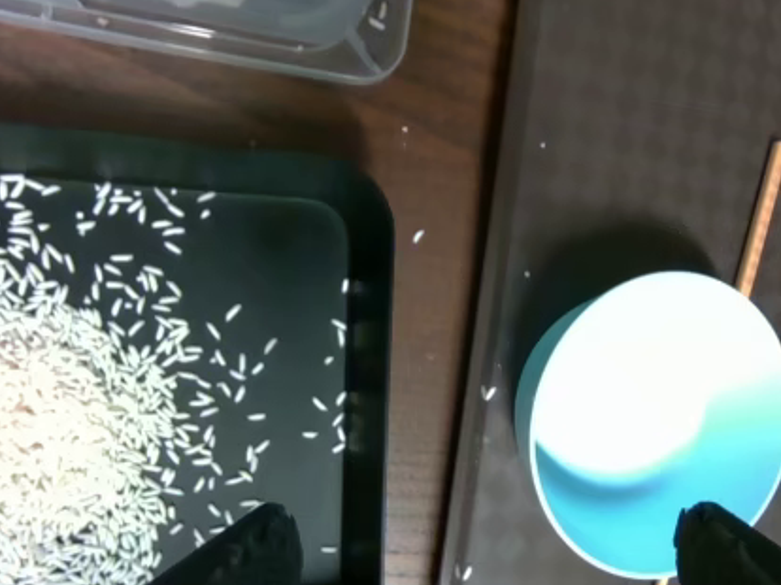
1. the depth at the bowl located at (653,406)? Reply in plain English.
The depth is 28.2 centimeters.
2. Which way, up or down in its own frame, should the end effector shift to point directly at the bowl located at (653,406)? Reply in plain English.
Shift down.
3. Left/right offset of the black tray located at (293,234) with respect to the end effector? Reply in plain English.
Just about 7.1 centimeters left.
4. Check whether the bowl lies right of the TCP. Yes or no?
yes
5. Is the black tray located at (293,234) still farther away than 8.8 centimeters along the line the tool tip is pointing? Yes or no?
yes
